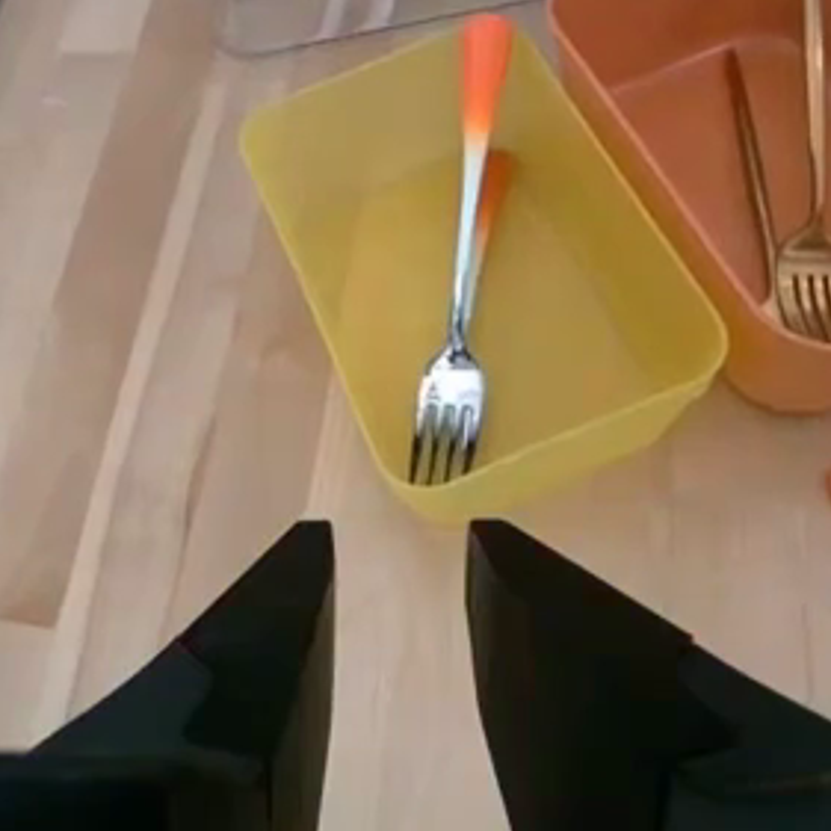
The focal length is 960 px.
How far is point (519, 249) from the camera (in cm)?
42.4
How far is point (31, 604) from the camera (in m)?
0.395
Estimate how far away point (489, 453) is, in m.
0.385
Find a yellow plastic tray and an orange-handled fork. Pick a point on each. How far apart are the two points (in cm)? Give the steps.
Yellow plastic tray: pixel (598, 335), depth ≈ 39.9 cm
Orange-handled fork: pixel (448, 436), depth ≈ 37.3 cm
Gap across the image ≈ 7.8 cm
Depth gap = 39.9 - 37.3 = 2.6 cm
Straight-line distance = √(gap across the image² + depth gap²) = √(7.8² + 2.6²) = 8.2 cm
